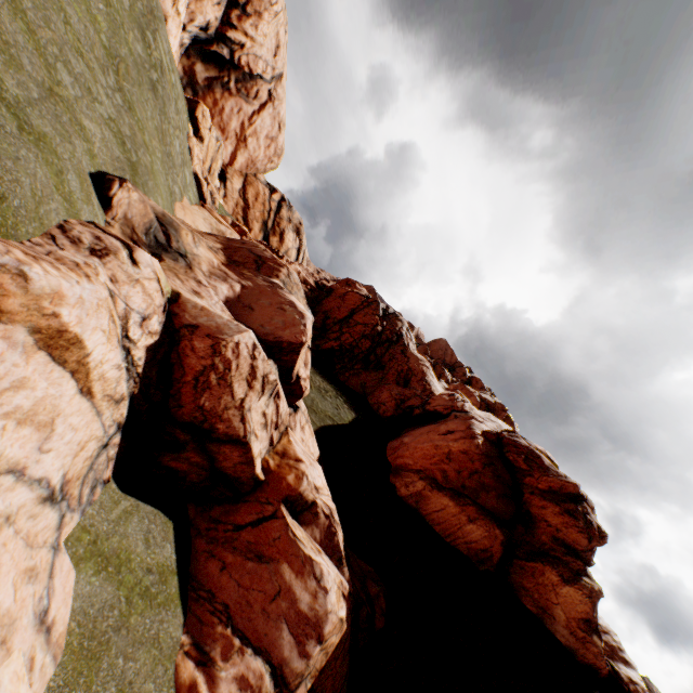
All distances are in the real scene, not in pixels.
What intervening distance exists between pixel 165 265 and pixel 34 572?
31.7ft

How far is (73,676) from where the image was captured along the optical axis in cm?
632

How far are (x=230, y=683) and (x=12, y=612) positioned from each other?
550cm

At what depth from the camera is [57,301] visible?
6.32 m

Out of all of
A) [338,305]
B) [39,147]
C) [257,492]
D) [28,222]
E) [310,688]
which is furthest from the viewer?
[338,305]

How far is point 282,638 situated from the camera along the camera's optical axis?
9.73m

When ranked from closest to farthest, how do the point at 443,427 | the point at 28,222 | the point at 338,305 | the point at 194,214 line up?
1. the point at 28,222
2. the point at 194,214
3. the point at 443,427
4. the point at 338,305

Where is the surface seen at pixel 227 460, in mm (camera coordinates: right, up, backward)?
(-3906, -3763, -11414)

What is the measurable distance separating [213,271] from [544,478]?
73.0 feet

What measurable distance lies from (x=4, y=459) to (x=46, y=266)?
3390 millimetres

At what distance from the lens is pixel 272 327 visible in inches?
566

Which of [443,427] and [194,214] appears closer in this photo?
[194,214]

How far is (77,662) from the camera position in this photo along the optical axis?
21.3 feet

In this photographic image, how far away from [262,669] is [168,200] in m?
20.9

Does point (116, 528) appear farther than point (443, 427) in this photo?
No

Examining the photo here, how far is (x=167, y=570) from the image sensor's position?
9.39 metres

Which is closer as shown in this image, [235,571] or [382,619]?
[235,571]

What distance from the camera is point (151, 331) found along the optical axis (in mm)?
9758

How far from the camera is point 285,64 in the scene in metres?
49.0

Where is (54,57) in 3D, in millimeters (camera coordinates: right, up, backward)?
(-8856, 8758, -10516)

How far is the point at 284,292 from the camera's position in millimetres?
16797

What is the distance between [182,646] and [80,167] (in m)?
13.4

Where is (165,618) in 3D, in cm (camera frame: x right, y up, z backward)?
(-449, -675, -859)
